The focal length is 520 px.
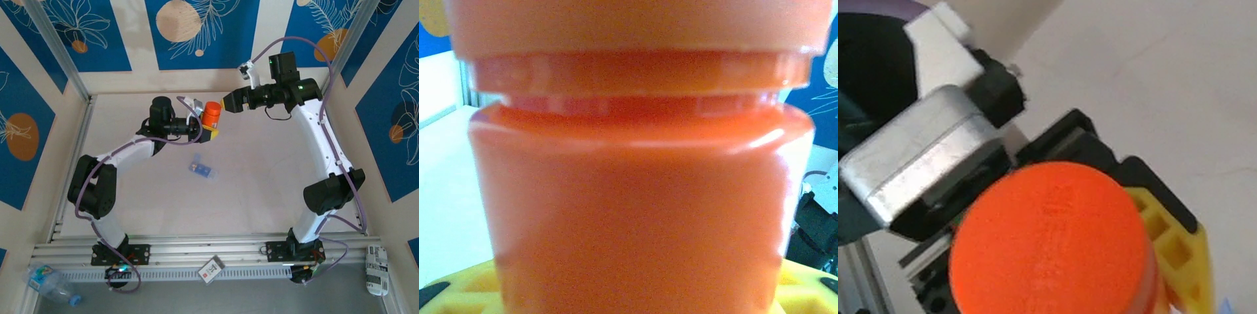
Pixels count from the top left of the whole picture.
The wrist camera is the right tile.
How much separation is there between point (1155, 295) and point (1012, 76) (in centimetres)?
8.0

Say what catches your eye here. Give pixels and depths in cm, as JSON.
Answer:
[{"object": "orange bottle", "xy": [1072, 285], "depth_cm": 12.2}, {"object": "cap", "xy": [1052, 252], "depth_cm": 12.7}]

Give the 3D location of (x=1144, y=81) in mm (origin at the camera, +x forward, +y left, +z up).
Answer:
(598, -113, 87)

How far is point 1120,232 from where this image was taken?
126 mm

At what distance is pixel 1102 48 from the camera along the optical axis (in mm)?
666

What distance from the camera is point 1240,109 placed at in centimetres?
50.6

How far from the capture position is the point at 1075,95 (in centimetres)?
65.5

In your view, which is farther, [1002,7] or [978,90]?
[1002,7]

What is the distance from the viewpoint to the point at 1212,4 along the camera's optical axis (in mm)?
592

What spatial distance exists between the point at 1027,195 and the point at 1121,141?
0.450 meters

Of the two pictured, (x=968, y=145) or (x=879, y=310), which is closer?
(x=968, y=145)

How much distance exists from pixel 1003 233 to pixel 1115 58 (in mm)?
540

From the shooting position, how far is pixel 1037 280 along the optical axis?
0.124 m

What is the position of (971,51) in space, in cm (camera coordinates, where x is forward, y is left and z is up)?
(17.5, 2.4, 3.4)

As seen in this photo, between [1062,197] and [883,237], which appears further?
[883,237]

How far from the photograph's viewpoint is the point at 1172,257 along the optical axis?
190 millimetres

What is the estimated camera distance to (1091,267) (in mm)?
123

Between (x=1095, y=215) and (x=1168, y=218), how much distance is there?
72 mm
